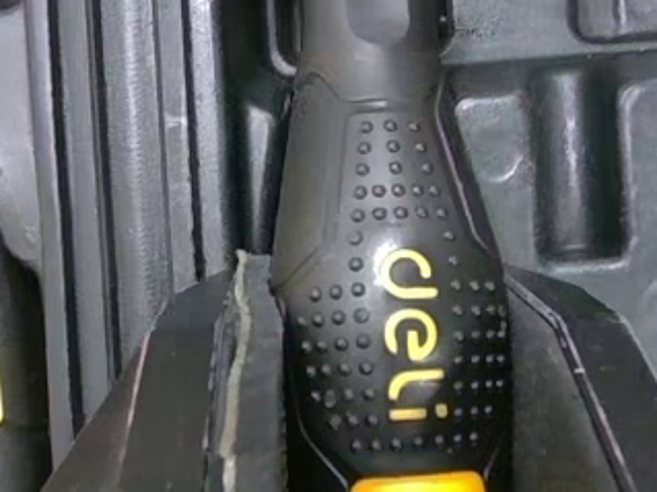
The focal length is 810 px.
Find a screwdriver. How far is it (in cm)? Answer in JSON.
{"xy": [386, 313], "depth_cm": 7.8}
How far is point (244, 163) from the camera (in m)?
0.109
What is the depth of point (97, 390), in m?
0.110
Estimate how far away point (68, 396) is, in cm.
10.9
